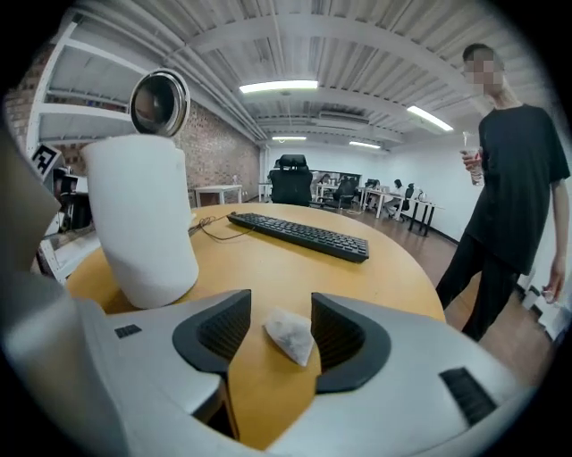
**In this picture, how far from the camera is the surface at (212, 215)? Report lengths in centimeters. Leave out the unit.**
56.6

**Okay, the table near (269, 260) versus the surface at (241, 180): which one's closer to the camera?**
table near (269, 260)

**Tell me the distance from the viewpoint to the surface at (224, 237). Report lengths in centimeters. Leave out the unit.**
36.9

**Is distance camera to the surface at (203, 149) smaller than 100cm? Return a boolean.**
false

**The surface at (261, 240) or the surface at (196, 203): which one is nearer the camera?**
surface at (261, 240)

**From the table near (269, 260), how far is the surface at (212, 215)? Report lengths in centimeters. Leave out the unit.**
42.6

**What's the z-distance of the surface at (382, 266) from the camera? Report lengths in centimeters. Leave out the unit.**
25.7

